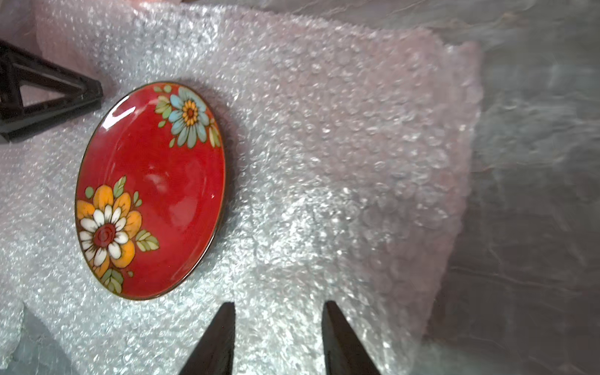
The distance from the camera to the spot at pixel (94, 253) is 7.8in.
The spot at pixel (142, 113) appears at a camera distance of 8.2in.
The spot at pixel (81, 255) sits 8.7in from the camera.
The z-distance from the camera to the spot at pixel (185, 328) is 7.1in.
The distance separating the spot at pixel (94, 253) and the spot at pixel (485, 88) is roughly 11.8in.
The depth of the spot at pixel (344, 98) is 6.6in.
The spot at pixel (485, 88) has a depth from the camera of 5.8in.
